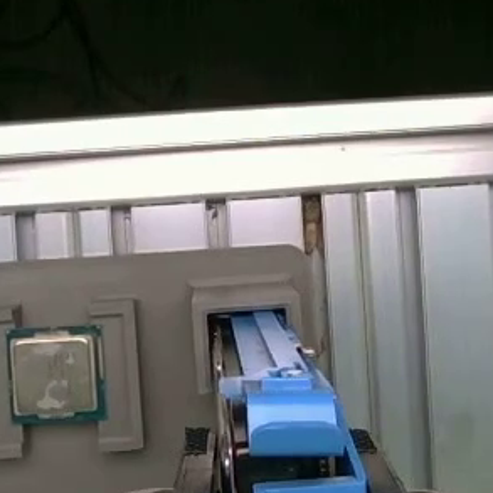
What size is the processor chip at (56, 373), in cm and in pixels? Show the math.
Physical size: about 3.5 cm
Edges: (11, 377), (102, 371)
Size in pixels = sqrt((102 - 11)^2 + (377 - 371)^2) = 91 px
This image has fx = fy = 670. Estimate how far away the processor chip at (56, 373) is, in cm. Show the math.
Distance = focal length * physical size / size in pixels = 670 * 3.5 / 91 = 25.8 cm
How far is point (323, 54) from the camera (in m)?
1.108
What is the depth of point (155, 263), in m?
0.271
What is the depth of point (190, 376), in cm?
26.9
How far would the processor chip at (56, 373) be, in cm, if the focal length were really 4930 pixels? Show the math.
Distance = focal length * physical size / size in pixels = 4930 * 3.5 / 91 = 189.6 cm
